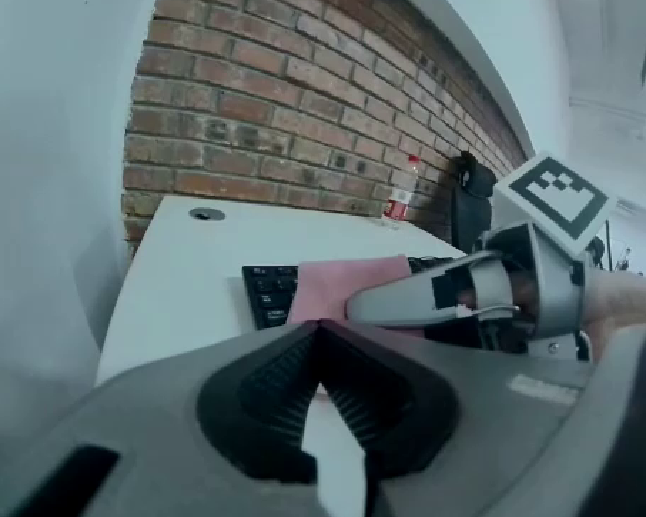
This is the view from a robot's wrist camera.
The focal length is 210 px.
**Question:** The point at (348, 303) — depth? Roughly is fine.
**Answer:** approximately 16 cm

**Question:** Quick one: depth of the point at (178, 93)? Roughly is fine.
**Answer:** approximately 29 cm

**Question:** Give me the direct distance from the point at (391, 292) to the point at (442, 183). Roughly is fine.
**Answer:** approximately 91 cm

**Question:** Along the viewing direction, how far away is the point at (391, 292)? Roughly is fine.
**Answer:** approximately 14 cm

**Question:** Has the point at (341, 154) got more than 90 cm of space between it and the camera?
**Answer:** no

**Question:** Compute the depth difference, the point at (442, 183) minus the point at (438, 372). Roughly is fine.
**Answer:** approximately 77 cm

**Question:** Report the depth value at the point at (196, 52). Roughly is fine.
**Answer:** approximately 26 cm

